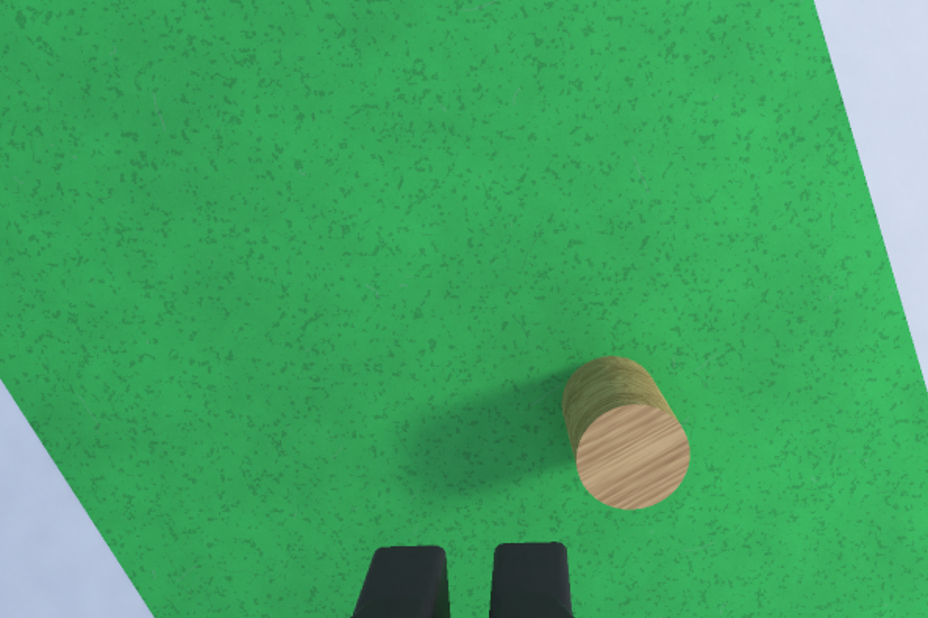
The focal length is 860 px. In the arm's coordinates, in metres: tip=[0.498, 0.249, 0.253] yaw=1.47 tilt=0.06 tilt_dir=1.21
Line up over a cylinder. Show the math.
Cylinder: at (624, 434)
Going straight down, the gripper lands at: (478, 267)
Offset right in the image ≈ 0.050 m
Offset up in the image ≈ -0.052 m
Image right, in the arm's axes = (cos(yaw), sin(yaw)) = (cos(1.47), sin(1.47)) = (0.101, 0.995)
Image up, in the arm's axes = (-sin(yaw), cos(yaw)) = (-0.995, 0.101)
Move = offset right × image right + offset up × image up = 0.050 × (0.101, 0.995) + (-0.052) × (-0.995, 0.101) = (0.057, 0.044) m
Goal = tip + move = (0.498, 0.249) + (0.057, 0.044) = (0.555, 0.293) m
Length of the move = √(0.057² + 0.044²) = 0.072 m
Lined up before the move (within 0.02 m)? 0.072 ≥ 0.02, so no
